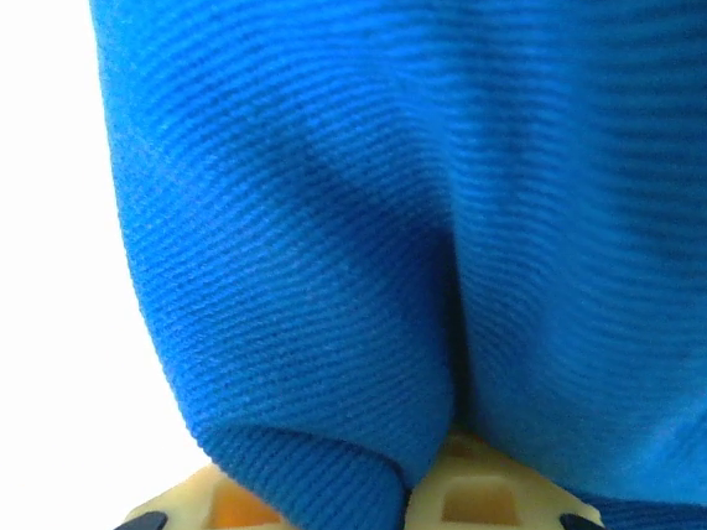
**Question:** In three-dimensional space, how far apart are the point at 0,39 and the point at 567,417? Report lengths in inches. Just the number.
**Answer:** 5.6

**Question:** In three-dimensional space, how far apart are the point at 52,108 and the point at 147,383? Report lengths in inches. Just the number.
**Answer:** 2.8

**Question:** In three-dimensional space, how far apart are the point at 161,342 and the point at 430,98? Report lengths in inches. Just the number.
**Answer:** 1.8

**Question:** How far off is the point at 567,417 from whoever took this picture? Report lengths in inches. Just the number.
**Answer:** 2.4

**Question:** From the viewpoint of this shot, is the point at 0,39 under 9 inches away?
**Answer:** yes

